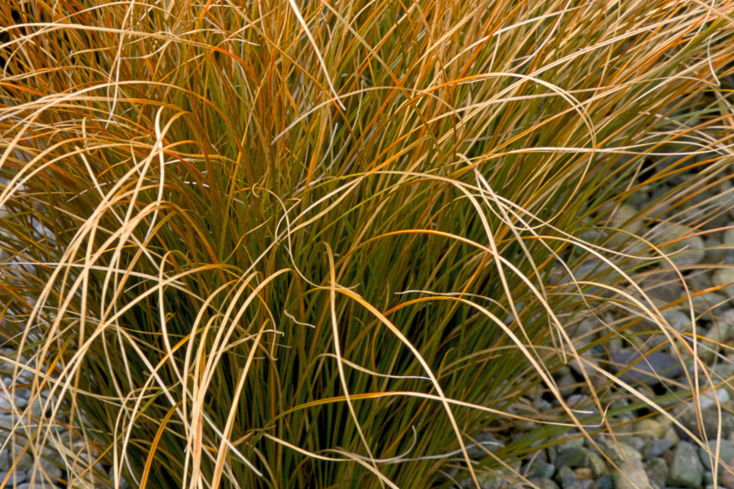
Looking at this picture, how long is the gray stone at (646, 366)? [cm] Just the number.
4.3

